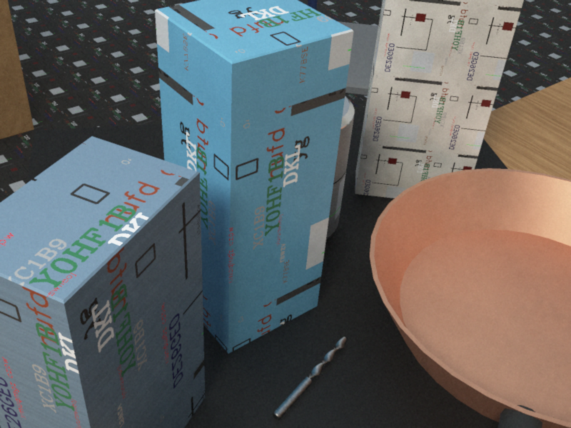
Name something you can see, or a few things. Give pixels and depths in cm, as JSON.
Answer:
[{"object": "box", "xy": [255, 149], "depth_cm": 33.4}]

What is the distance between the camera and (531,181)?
524mm

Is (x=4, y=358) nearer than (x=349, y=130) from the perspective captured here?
Yes

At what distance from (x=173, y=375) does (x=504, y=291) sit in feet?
0.84

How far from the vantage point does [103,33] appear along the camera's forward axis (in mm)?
2953

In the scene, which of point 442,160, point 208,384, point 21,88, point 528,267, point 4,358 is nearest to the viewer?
point 4,358

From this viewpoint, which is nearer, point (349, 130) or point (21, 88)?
point (349, 130)

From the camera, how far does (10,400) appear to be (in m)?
0.29

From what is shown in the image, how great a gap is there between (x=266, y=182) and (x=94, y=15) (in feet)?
9.96

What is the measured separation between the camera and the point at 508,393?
0.41 m

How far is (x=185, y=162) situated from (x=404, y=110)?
0.683 feet

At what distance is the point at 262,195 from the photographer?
357 mm

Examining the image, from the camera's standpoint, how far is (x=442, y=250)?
0.51 meters

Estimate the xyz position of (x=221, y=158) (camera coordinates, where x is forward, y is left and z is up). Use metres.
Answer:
(0.335, 0.032, 0.028)

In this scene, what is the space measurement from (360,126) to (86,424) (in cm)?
44.6

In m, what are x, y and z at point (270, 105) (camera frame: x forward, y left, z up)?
(0.325, 0.007, 0.053)

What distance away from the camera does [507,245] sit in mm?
516

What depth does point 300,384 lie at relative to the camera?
400mm
